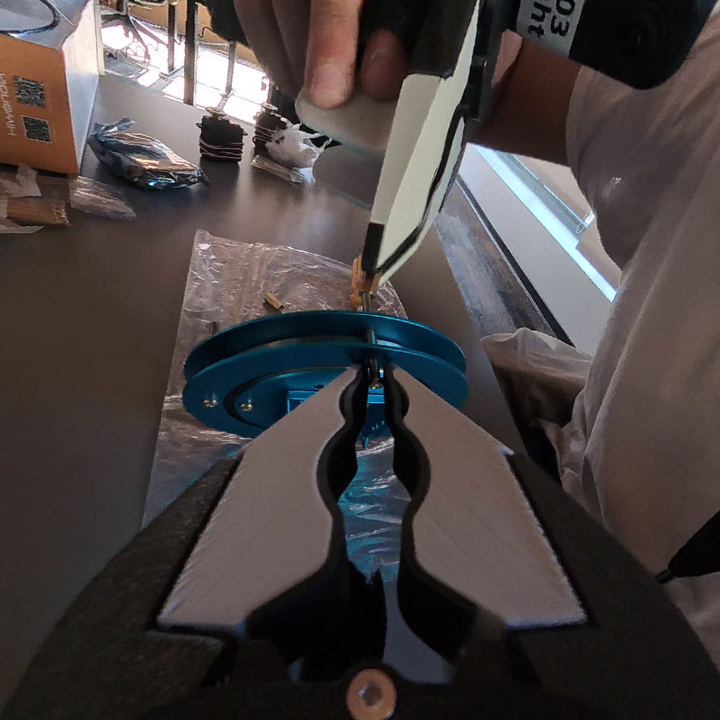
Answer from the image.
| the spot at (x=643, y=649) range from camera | 2.1 inches |
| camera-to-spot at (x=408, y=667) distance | 6.6 inches |
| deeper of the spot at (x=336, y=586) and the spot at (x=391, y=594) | The spot at (x=391, y=594) |
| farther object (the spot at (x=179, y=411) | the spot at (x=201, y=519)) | The spot at (x=179, y=411) |
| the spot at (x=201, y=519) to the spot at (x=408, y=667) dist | 5.5 inches |
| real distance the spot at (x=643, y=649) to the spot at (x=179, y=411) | 9.0 inches |
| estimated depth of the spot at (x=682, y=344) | 12.2 inches |
